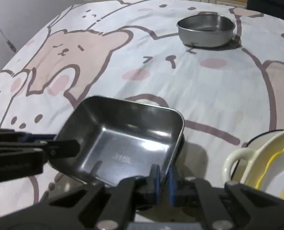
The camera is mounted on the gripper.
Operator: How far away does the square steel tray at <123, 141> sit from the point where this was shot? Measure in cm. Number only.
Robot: 23.3
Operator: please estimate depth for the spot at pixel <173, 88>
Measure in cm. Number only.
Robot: 31.5
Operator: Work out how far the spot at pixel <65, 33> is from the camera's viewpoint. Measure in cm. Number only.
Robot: 54.3
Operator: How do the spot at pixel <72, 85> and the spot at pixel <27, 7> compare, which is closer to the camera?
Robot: spot at pixel <72, 85>
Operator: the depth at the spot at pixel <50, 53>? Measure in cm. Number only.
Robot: 48.6
